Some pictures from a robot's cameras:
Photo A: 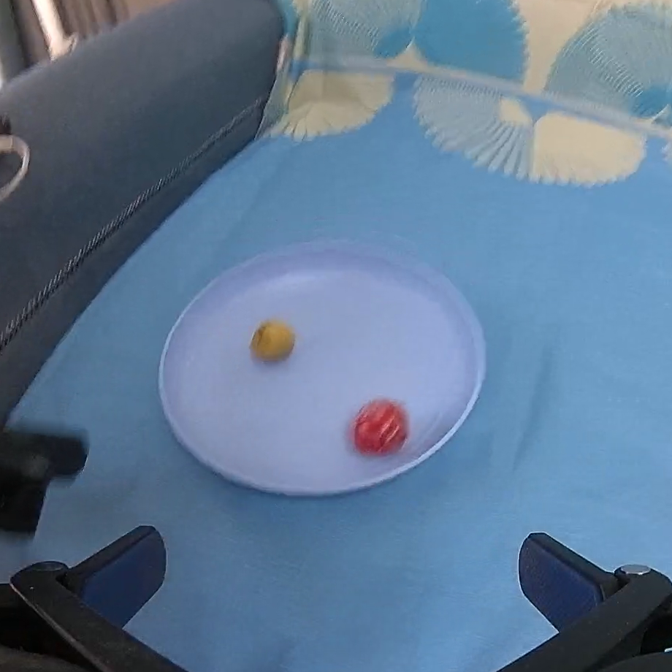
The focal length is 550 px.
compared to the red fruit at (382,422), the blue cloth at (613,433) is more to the right in this shot.
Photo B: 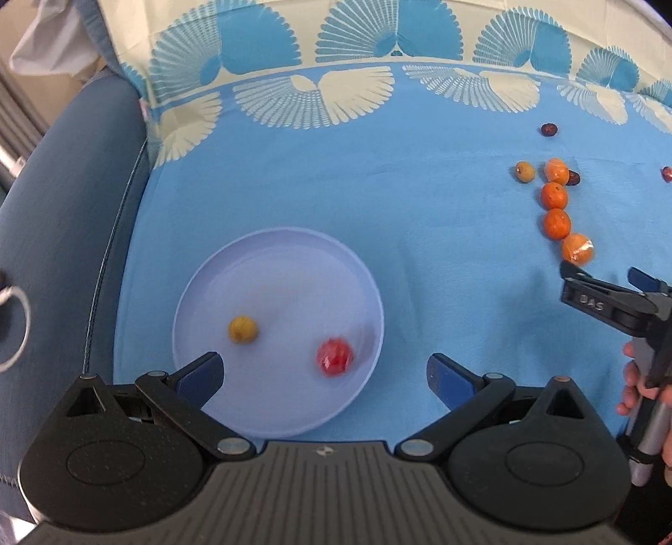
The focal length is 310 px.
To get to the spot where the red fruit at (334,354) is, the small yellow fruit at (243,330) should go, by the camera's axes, 0.082 metres right, 0.016 metres down and 0.024 metres back.
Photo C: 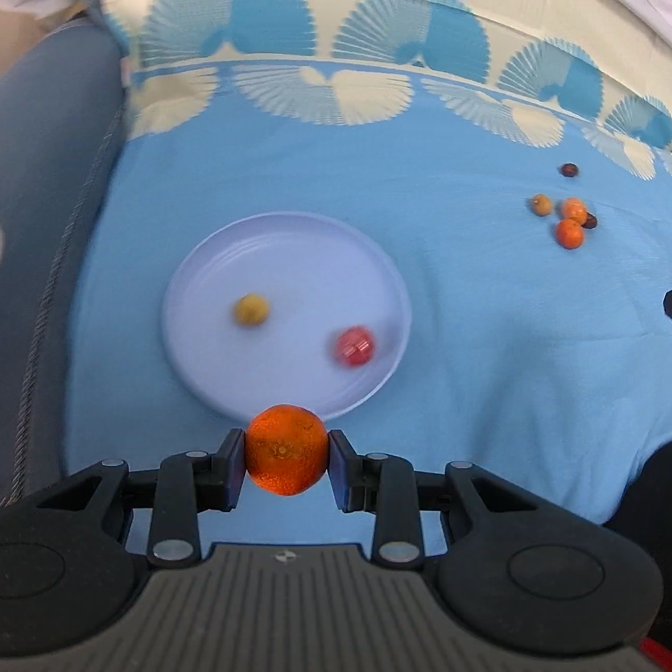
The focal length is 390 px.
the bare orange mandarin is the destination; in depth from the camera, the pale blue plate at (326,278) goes closer
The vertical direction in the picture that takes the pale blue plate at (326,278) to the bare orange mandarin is down.
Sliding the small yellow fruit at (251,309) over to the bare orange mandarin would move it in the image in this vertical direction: down.
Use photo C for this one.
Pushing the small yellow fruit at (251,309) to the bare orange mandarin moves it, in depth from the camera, closer
